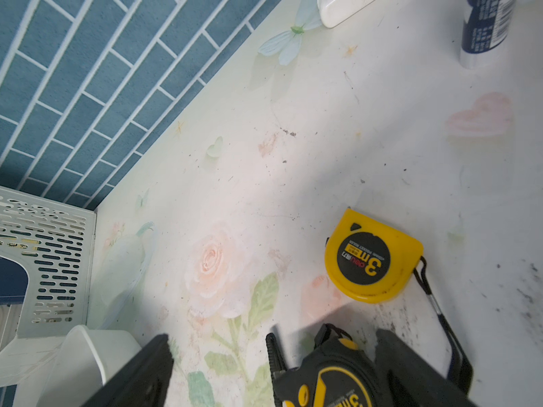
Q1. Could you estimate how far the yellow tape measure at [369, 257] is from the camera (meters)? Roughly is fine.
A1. 0.16 m

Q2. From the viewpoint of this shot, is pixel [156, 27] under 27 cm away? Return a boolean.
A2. False

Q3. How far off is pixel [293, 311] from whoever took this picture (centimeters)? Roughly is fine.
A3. 20 cm

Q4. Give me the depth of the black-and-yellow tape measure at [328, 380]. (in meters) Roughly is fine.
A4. 0.14 m

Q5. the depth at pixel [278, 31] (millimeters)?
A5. 351 mm

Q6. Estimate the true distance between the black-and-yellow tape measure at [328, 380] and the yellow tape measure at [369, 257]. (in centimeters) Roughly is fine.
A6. 8 cm

